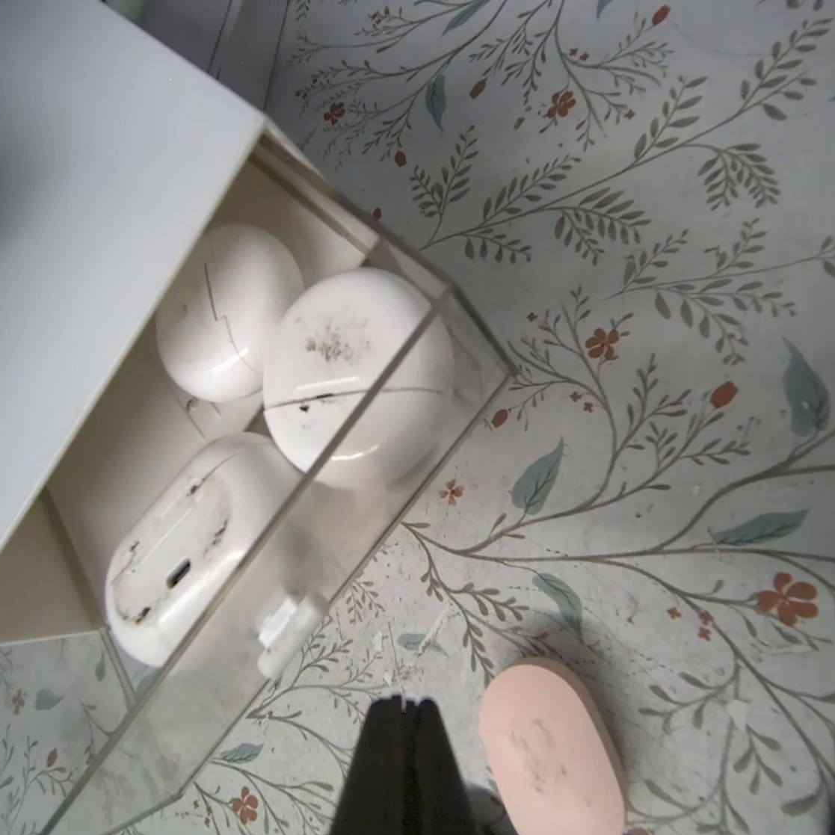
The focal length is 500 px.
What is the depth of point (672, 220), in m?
0.21
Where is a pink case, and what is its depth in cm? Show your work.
Pixel: (552, 761)
Opposite edges: (497, 789), (614, 743)
Apparent size = sqrt((614 - 497)**2 + (789 - 743)**2) = 126 px
Real size ~ 4.3 cm
Depth = focal length * real size / apparent size = 500 * 4.3 / 126 = 17.1 cm
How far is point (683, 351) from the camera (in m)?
0.20
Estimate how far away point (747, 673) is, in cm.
17.0
